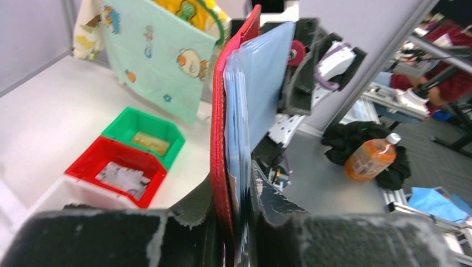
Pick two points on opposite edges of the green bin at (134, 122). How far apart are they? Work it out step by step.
Physical size ≈ 18.4 cm
Edges: (116, 118), (178, 151)
Size in the image = √((178 - 116)² + (151 - 118)²) = 70 px
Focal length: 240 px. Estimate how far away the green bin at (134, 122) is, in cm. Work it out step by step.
Distance from the camera = focal length · physical size / size in the image = 240 · 18.4 / 70 = 63.1 cm
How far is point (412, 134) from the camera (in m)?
3.008
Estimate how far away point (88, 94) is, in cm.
75.5
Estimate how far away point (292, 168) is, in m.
0.789
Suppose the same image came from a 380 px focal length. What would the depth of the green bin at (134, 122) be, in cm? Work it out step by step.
Distance from the camera = focal length · physical size / size in the image = 380 · 18.4 / 70 = 99.9 cm
